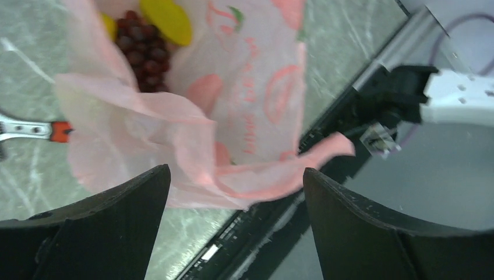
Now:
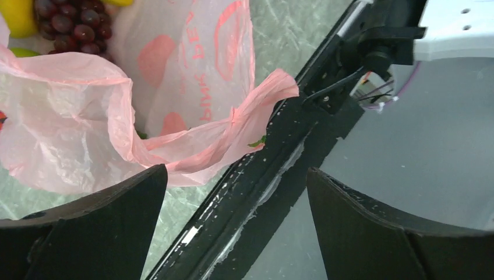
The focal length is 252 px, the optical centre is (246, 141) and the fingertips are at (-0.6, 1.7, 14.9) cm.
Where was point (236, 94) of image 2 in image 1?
[281, 136]
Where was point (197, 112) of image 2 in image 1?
[240, 145]
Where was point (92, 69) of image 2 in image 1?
[181, 108]
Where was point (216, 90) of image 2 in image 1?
[262, 129]
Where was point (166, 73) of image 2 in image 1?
[215, 107]
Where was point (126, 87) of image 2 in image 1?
[208, 127]
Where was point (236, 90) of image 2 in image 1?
[282, 133]
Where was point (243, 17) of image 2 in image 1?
[298, 78]
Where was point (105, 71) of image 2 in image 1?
[191, 111]
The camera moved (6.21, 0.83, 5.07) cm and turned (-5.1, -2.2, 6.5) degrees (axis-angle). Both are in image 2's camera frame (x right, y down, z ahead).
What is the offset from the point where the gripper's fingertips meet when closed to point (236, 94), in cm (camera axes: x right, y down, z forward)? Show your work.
Match in image 1: (281, 136)
Lens distortion: small
Without the rotation = (281, 136) rotated by (5.1, 2.2, -6.5) degrees = (289, 109)
Shift in x = 289 - 236 = 53 px
Pixels from centre = 289 - 246 = 43 px
Depth = (focal length × move right - pixels from centre × move ahead) / shift = (252 × 6.21 - 43 × 5.07) / 53 = (1564.92 - 218.01) / 53 = 1346.91 / 53 = 25.4 cm
Right of the camera = (x - centre x) × depth / focal length = (236 - 246) × 25.4 / 252 = -1.0 cm
Down from the camera = (y - centre y) × depth / focal length = (94 - 141) × 25.4 / 252 = -4.7 cm
Offset = (right, down, depth) - fingertips = (-1.0, -4.7, 25.4) - (-0.6, 1.7, 14.9) = (-0.4, -6.4, 10.5) cm
If I closed now, would that point be between the fingertips? no
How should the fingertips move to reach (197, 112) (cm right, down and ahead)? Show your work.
Match in image 1: (240, 145)
Lens distortion: small
Without the rotation = (240, 145) rotated by (5.1, 2.2, -6.5) degrees = (249, 123)
Shift in x = 249 - 197 = 52 px
Pixels from centre = 249 - 246 = 3 px
Depth = (focal length × move right - pixels from centre × move ahead) / shift = (252 × 6.21 - 3 × 5.07) / 52 = (1564.92 - 15.21) / 52 = 1549.71 / 52 = 29.8 cm
Right of the camera = (x - centre x) × depth / focal length = (197 - 246) × 29.8 / 252 = -5.8 cm
Down from the camera = (y - centre y) × depth / focal length = (112 - 141) × 29.8 / 252 = -3.4 cm
Offset = (right, down, depth) - fingertips = (-5.8, -3.4, 29.8) - (-0.6, 1.7, 14.9) = (-5.2, -5.1, 14.9) cm
If I closed now, would that point be between the fingertips? no
